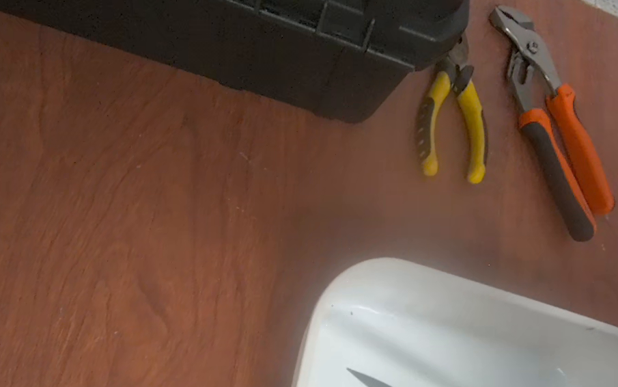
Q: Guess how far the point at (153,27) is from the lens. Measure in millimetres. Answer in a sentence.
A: Measured from the camera, the point at (153,27) is 300 millimeters away.
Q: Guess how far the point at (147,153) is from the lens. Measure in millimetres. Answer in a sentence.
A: Measured from the camera, the point at (147,153) is 318 millimeters away.
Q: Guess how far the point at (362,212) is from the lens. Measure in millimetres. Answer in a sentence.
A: Measured from the camera, the point at (362,212) is 343 millimeters away.
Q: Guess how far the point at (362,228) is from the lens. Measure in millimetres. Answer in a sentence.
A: Measured from the camera, the point at (362,228) is 339 millimeters away.
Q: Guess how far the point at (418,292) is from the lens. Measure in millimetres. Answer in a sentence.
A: Measured from the camera, the point at (418,292) is 283 millimeters away.
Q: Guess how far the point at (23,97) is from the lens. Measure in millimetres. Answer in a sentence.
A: Measured from the camera, the point at (23,97) is 309 millimeters away.
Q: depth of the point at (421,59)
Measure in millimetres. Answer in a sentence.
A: In camera coordinates, the point at (421,59) has a depth of 269 millimeters.
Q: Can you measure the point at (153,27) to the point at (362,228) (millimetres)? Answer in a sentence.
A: Taking depth into account, the point at (153,27) and the point at (362,228) are 183 millimeters apart.
